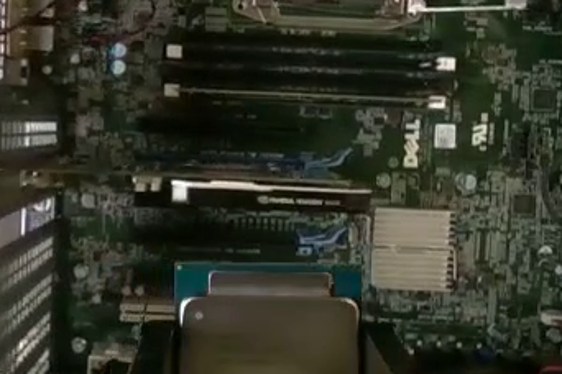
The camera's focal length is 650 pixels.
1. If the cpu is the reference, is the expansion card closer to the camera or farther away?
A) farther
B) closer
A
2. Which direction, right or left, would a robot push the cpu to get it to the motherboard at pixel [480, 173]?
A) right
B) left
A
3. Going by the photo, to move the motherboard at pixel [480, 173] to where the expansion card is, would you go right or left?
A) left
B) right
A
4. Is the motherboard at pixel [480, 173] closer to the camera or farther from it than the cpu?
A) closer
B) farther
B
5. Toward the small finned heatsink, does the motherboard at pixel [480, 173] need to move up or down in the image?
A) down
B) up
A
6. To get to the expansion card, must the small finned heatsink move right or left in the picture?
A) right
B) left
B
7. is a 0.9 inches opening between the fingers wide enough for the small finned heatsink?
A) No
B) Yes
A
